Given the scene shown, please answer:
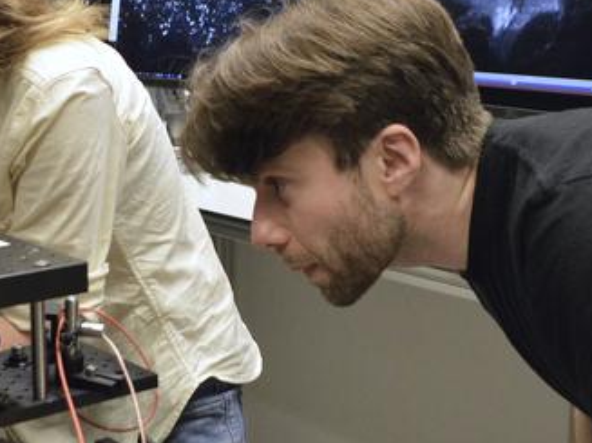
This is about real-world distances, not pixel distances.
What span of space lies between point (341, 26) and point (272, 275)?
1.77m

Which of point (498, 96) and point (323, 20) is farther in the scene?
point (498, 96)

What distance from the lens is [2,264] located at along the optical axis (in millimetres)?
824

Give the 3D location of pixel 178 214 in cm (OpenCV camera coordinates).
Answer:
(-15, -1, 130)

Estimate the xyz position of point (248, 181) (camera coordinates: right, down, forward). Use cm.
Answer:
(-5, -4, 109)

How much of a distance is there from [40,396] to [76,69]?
0.44 metres

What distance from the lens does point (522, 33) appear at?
174 cm

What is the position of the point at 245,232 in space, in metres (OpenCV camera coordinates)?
(-0.09, 0.02, 1.85)

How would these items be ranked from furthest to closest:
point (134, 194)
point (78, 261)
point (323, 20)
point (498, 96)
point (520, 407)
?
1. point (520, 407)
2. point (498, 96)
3. point (134, 194)
4. point (323, 20)
5. point (78, 261)

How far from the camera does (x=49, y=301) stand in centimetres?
89

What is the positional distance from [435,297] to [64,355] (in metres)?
1.57

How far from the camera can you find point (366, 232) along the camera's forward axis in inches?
41.2

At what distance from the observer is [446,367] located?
7.88ft

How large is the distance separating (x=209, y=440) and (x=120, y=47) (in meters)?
1.40

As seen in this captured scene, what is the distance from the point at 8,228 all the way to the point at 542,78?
0.94 meters

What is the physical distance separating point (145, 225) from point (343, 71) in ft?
1.26

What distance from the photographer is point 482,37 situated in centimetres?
180

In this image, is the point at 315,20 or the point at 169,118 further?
the point at 169,118

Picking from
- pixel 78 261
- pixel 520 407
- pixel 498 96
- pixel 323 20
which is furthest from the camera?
pixel 520 407

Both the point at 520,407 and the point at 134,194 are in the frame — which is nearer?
the point at 134,194

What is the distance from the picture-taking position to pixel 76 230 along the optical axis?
112cm

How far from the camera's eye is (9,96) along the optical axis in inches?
47.4

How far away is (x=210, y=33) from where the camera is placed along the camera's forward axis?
2272mm
